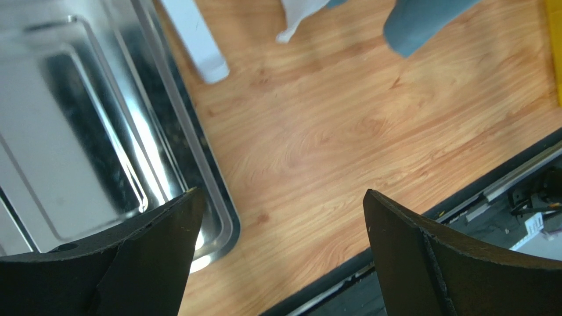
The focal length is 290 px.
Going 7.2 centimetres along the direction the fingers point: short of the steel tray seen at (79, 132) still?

Yes.

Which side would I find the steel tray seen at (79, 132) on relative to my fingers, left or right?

Left.

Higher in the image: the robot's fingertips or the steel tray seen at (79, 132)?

The steel tray seen at (79, 132).

